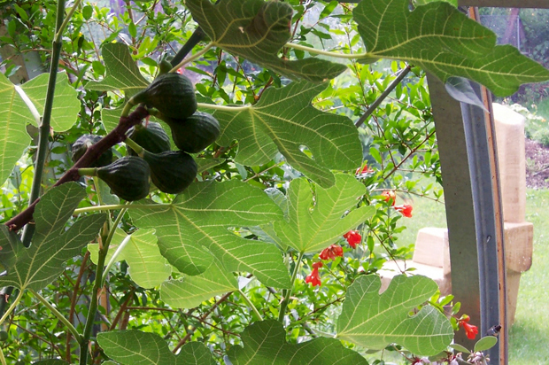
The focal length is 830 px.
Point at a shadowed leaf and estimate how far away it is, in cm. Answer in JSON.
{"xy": [292, 133], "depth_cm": 86.7}
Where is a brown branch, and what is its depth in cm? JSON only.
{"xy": [85, 161], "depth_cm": 76.7}
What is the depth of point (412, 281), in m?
1.049
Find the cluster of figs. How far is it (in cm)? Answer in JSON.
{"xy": [157, 142], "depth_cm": 80.2}
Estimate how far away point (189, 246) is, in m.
0.930
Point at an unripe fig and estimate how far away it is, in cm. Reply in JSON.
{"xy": [169, 96], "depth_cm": 72.2}
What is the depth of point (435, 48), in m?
0.698
